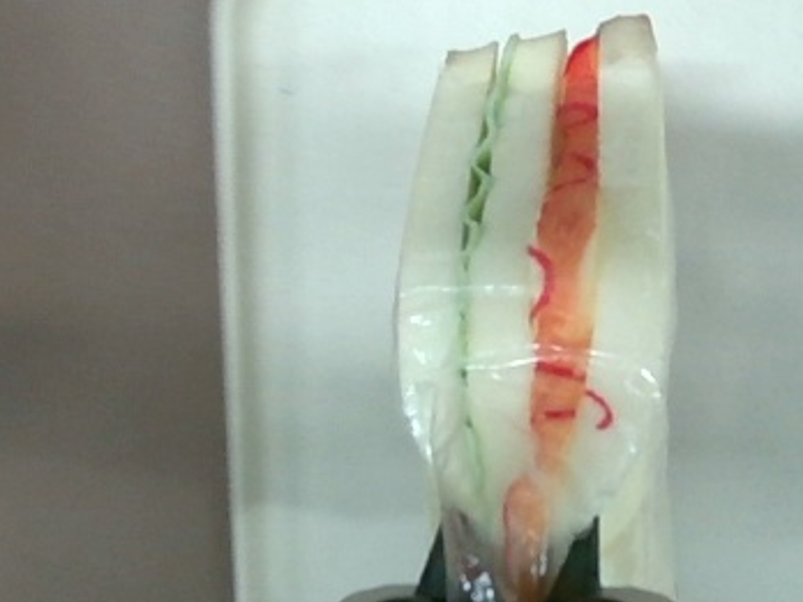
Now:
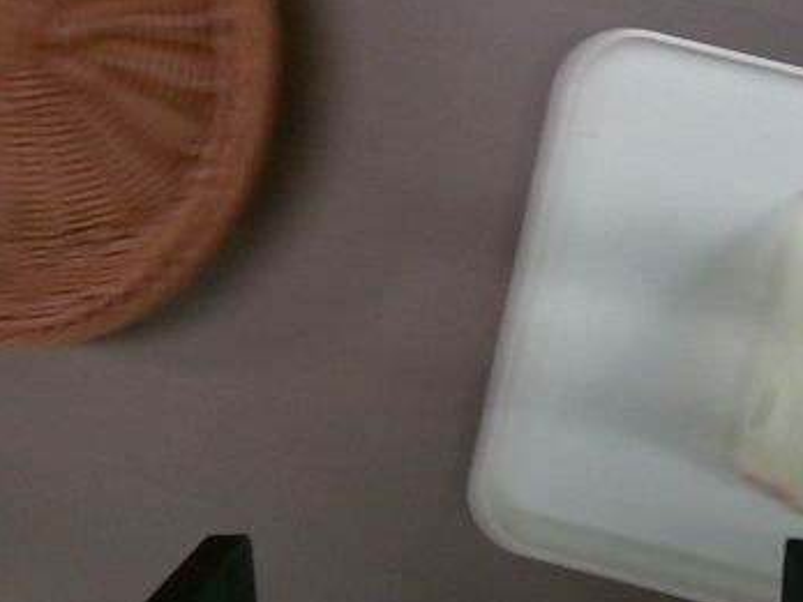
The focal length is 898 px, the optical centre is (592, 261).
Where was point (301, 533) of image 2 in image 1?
out of view
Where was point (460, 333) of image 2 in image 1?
[168, 408]
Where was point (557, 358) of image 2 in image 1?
[316, 421]
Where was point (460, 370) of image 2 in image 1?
[181, 459]
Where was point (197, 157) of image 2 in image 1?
out of view
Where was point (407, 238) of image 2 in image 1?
[52, 284]
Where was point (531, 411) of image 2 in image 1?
[297, 500]
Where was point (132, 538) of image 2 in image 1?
out of view
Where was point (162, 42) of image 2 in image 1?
out of view
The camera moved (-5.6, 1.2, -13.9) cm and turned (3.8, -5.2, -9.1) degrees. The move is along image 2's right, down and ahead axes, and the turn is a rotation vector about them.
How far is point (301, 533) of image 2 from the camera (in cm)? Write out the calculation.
Match in image 1: out of view, so can't triangulate
Depth ~ 48.0 cm
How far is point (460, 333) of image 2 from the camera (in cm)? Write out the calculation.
Match in image 1: (168, 408)
Lens distortion: small
Without the rotation = (168, 408) rotated by (-3.8, 5.2, 9.1) degrees = (238, 402)
Parallax in x = 238 - 460 = -222 px
Pixels from centre = 238 - 592 = -354 px
Depth = (focal length * move right - pixels from centre * move ahead) / parallax = (898 * (-5.6) - (-354) * (-13.9)) / (-222) = (-5028.8 - 4920.6) / (-222) = -9949.4 / (-222) = 44.8 cm
